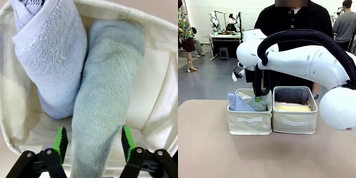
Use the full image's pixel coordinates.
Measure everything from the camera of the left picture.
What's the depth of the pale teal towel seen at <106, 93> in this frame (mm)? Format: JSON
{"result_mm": 134}
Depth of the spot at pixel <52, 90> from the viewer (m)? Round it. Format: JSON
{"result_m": 0.16}
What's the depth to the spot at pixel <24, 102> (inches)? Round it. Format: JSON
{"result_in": 8}
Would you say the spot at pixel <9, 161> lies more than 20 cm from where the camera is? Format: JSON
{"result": true}
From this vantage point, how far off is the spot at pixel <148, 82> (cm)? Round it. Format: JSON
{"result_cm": 26}
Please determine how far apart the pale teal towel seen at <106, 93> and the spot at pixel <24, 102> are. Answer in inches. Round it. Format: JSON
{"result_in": 5}
